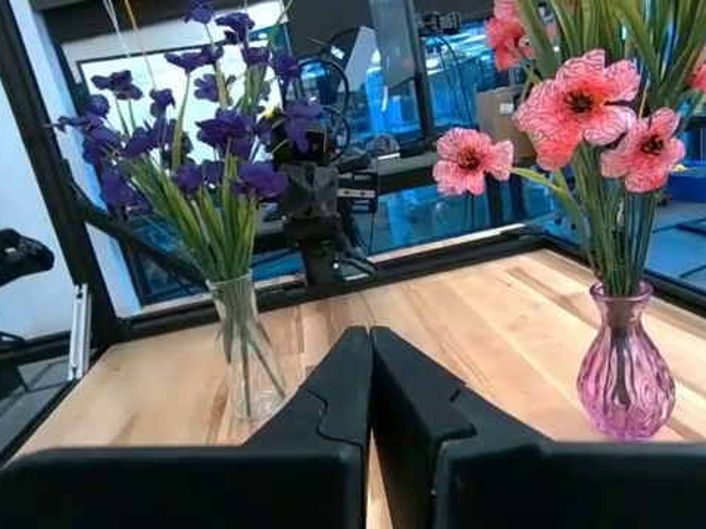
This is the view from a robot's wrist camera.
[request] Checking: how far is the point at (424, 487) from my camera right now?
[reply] I'd estimate 6.7 cm.
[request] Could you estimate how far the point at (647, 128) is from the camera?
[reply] The depth is 22.7 cm.
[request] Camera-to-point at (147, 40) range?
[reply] 322.8 cm, roughly.
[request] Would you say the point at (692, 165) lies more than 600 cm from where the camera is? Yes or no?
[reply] no
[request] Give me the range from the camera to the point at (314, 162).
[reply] Close to 61.4 cm.
